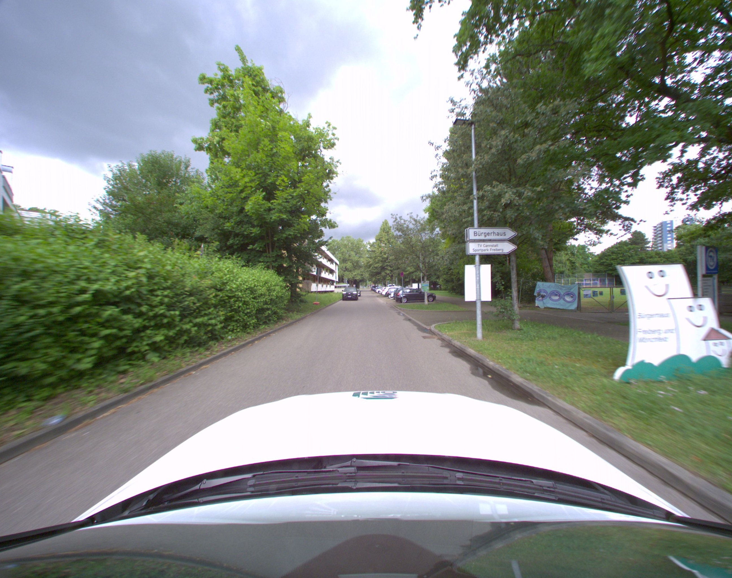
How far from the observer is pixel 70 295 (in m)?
3.67

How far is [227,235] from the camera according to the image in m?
13.6

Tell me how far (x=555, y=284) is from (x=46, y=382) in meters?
23.0

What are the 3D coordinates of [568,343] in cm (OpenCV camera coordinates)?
(489, 137, 678)

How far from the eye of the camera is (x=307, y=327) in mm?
11334

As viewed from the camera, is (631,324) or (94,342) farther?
(631,324)

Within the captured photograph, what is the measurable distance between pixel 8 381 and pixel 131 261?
2629 millimetres

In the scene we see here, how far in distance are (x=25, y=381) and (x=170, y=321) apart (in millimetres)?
2116

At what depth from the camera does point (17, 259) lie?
316cm

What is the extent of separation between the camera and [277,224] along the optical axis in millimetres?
12278

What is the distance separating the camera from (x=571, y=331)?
28.2 feet

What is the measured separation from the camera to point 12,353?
3042 millimetres

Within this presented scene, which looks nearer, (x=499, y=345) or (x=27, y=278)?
(x=27, y=278)

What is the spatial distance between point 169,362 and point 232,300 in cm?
284

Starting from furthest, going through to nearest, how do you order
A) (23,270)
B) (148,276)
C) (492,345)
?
1. (492,345)
2. (148,276)
3. (23,270)

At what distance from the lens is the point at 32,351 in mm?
3228

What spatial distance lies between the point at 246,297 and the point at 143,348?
390cm

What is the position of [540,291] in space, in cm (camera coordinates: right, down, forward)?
(1195, 30, 1929)

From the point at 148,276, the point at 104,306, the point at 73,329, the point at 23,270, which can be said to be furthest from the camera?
the point at 148,276

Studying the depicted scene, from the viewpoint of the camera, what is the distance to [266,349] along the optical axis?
7167 mm

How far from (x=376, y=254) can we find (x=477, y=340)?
39.4 meters

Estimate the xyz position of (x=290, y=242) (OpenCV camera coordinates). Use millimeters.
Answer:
(-4221, -2299, 14349)

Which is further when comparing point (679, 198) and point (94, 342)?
point (679, 198)
